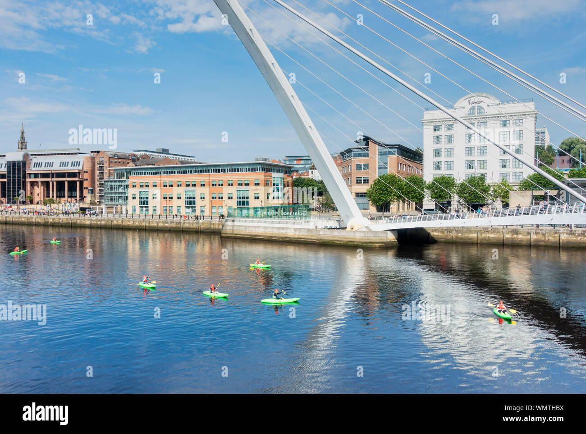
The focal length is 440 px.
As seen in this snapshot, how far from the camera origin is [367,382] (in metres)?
16.6

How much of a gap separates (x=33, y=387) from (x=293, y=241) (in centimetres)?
4445

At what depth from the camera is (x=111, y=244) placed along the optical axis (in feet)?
196

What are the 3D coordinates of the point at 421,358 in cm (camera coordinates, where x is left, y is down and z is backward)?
(-555, 612, -1883)

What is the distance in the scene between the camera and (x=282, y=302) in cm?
2744

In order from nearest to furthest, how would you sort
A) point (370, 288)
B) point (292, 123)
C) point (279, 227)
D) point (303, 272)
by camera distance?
point (370, 288) → point (303, 272) → point (292, 123) → point (279, 227)

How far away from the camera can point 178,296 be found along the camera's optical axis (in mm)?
29500

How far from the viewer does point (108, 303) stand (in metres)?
27.7

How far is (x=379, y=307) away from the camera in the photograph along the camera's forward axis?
2689 centimetres

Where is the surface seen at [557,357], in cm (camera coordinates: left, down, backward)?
(-1156, 612, -1908)

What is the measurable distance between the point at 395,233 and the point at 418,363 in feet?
124

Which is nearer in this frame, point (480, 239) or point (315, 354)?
point (315, 354)

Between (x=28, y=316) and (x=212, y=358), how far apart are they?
12932 mm

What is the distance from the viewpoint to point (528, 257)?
4603 centimetres

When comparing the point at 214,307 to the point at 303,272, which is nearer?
the point at 214,307

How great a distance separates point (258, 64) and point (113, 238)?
3603 centimetres

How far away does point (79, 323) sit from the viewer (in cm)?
2359

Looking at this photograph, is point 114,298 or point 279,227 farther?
point 279,227

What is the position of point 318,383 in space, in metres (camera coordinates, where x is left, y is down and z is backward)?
(-0.98, 6.28, -16.45)

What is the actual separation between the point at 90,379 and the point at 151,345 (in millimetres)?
3686

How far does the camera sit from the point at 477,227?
5956cm

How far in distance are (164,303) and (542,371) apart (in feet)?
68.2
